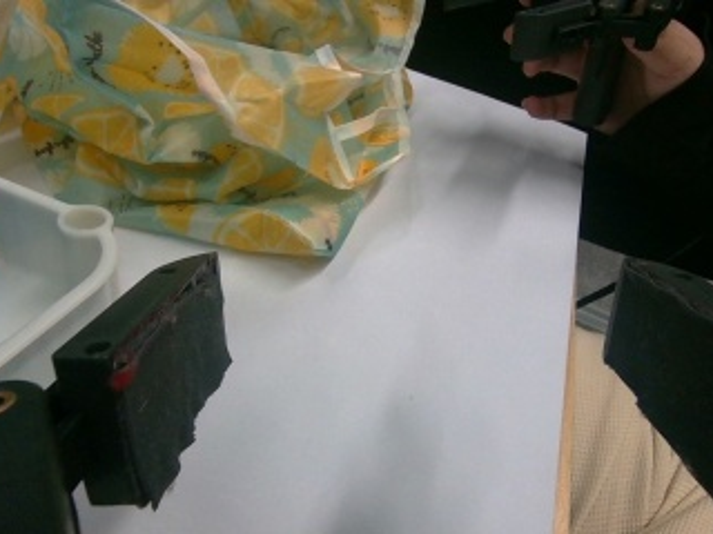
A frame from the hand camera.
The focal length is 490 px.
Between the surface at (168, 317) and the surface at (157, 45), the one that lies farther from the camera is the surface at (157, 45).
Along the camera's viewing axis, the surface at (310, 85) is twenty centimetres out.
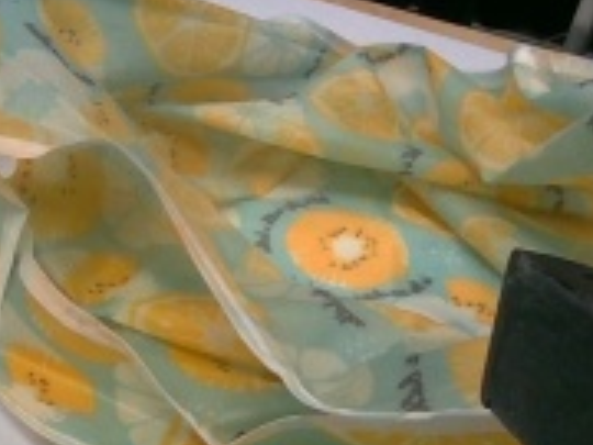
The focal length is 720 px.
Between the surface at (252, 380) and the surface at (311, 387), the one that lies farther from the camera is the surface at (252, 380).
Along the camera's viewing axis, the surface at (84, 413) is eighteen centimetres out.
